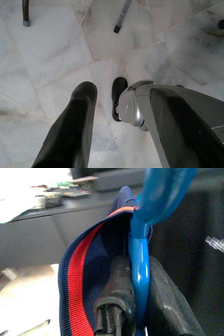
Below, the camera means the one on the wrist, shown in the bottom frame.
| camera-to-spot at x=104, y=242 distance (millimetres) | 107 |
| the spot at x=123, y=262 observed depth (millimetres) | 74 |
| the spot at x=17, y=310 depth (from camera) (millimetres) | 954 |
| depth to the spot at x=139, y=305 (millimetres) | 65 |
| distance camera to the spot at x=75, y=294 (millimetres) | 89 |
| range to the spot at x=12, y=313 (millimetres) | 943 |
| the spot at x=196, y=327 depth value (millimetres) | 50 |
